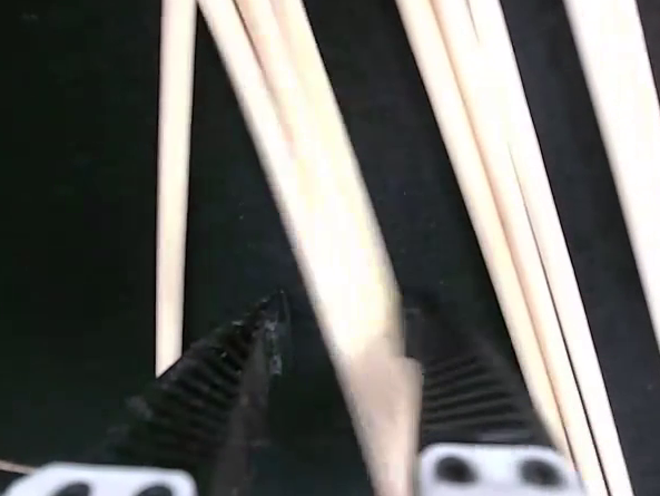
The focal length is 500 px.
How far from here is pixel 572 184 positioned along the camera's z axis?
0.11 m

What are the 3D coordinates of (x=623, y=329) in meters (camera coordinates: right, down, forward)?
(0.070, 0.019, 0.122)

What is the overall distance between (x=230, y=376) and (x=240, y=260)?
0.086ft

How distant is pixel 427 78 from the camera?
97mm

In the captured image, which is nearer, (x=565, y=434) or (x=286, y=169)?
(x=286, y=169)

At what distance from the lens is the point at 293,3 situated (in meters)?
0.09

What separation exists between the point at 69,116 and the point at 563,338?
0.394 ft

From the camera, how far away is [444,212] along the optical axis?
109 millimetres

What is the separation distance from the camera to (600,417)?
13.1cm

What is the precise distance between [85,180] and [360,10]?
66mm

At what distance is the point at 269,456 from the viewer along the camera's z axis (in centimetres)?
14.1

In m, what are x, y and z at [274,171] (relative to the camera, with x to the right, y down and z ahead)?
(-0.012, -0.016, 0.106)

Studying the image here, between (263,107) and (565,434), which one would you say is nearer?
(263,107)

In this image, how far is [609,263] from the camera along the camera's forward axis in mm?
114

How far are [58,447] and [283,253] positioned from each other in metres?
0.09

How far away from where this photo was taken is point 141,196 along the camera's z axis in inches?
4.24

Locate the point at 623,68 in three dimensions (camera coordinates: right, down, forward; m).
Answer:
(0.056, -0.034, 0.096)

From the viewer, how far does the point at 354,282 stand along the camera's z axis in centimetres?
11.7

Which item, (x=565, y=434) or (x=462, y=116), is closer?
(x=462, y=116)

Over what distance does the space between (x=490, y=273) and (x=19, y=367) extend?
0.12 meters
